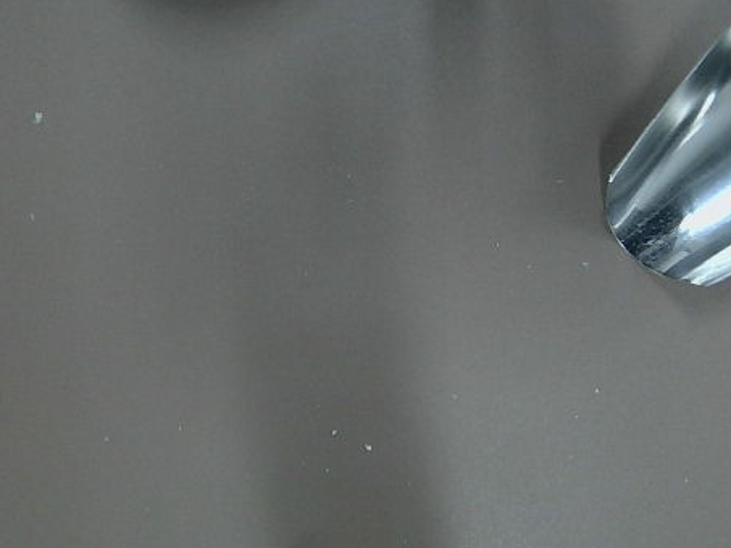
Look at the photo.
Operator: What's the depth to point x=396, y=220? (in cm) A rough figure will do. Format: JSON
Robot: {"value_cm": 38}
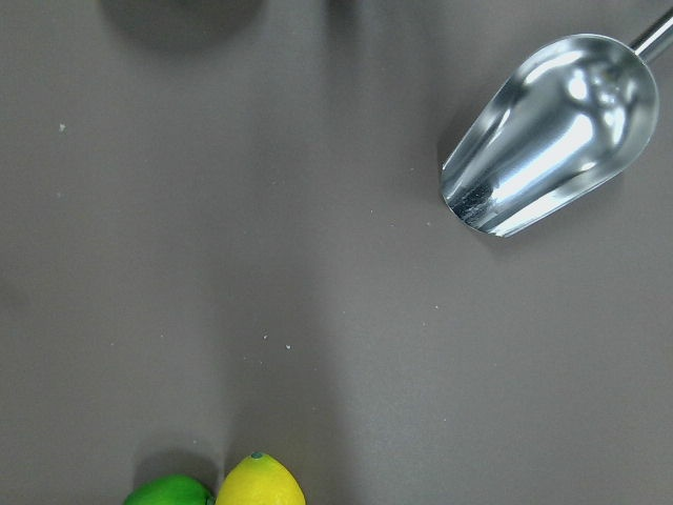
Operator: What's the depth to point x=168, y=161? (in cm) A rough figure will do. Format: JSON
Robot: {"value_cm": 38}
